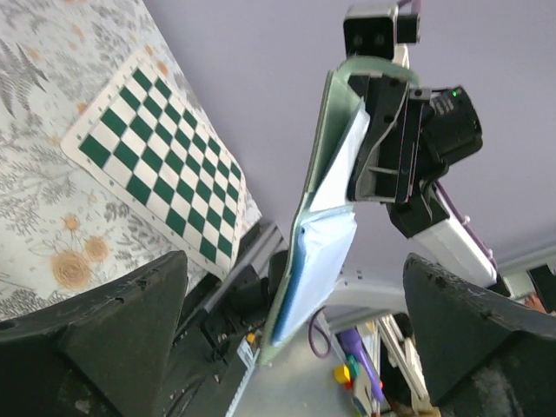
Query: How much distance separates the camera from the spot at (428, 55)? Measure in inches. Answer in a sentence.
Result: The distance from the camera to the spot at (428, 55) is 27.2 inches.
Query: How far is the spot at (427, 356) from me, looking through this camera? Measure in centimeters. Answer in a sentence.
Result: The spot at (427, 356) is at a depth of 11.5 centimeters.
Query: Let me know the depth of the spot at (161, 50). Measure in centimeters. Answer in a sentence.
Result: From where the picture was taken, the spot at (161, 50) is about 76.0 centimeters away.
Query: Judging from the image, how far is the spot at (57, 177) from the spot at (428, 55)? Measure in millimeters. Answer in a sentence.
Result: Between the spot at (57, 177) and the spot at (428, 55), the distance is 645 millimeters.
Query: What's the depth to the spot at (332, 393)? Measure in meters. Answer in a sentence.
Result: The spot at (332, 393) lies at roughly 0.779 meters from the camera.
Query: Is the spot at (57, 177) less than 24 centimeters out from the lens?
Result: no
